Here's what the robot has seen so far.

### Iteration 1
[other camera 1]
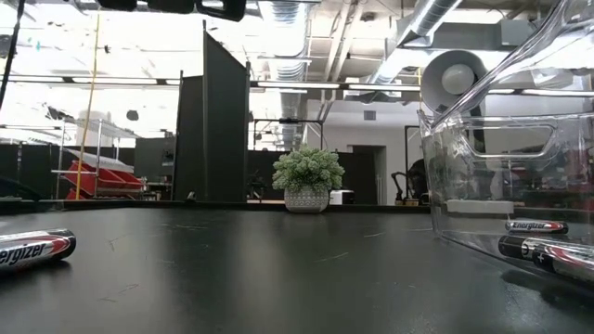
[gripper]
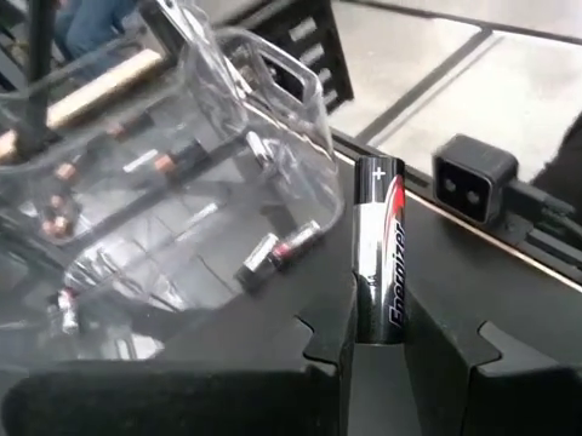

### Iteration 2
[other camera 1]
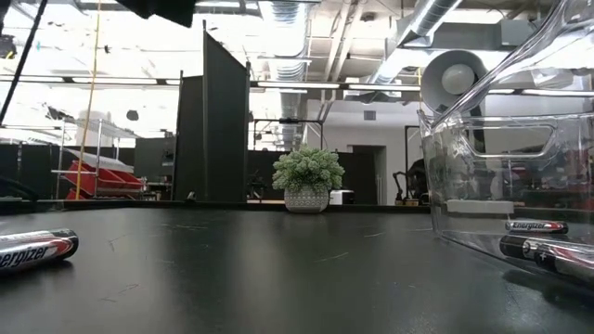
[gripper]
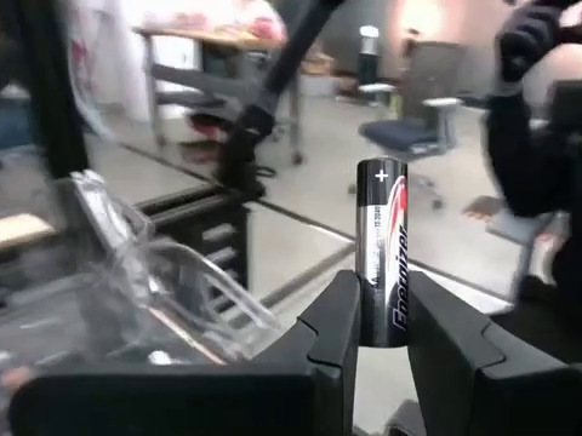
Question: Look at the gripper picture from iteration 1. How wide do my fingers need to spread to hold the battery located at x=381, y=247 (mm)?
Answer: Approx. 13 mm

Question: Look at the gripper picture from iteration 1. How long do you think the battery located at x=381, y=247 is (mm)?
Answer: Approx. 50 mm

